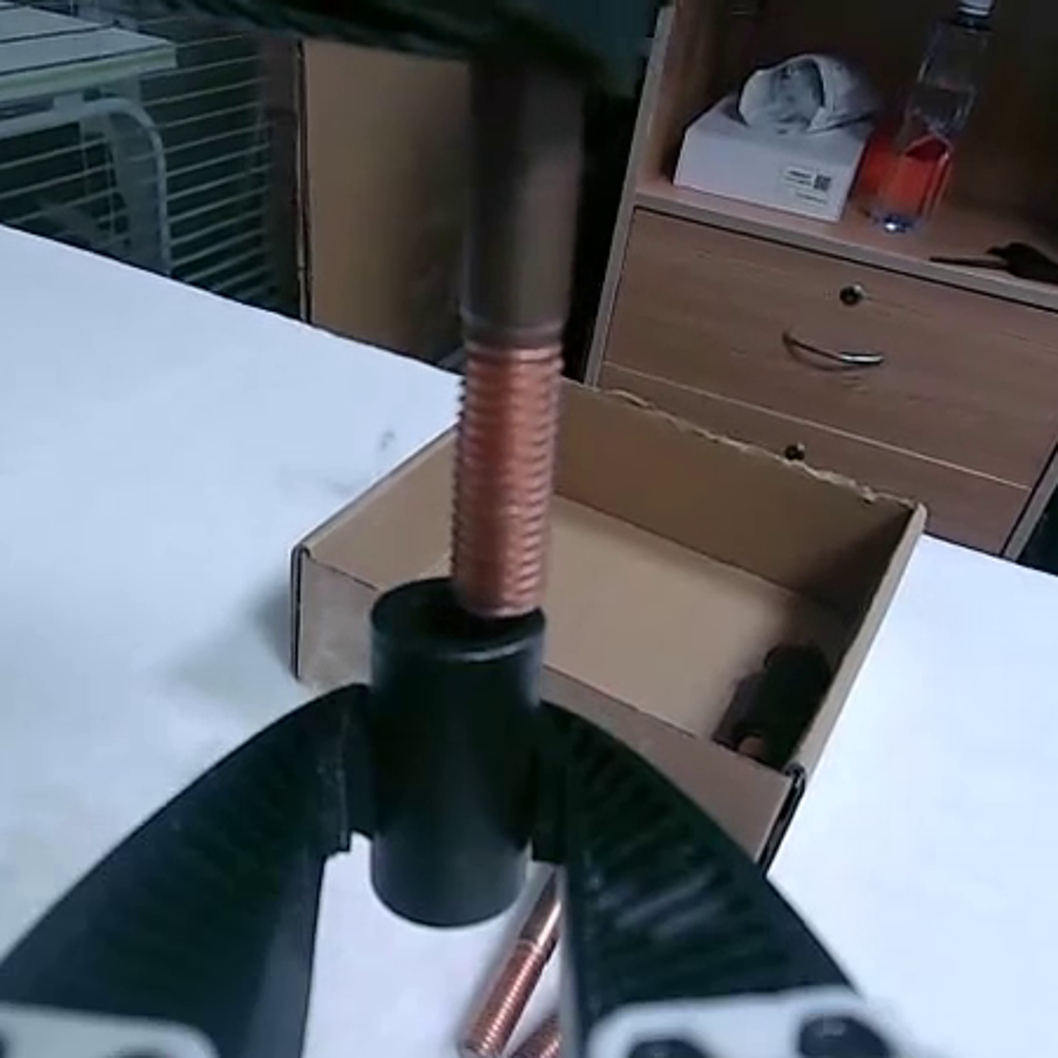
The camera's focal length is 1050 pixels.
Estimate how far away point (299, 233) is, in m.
1.160
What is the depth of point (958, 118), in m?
1.067
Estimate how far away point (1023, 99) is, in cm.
117.5
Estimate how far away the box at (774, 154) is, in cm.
109.8
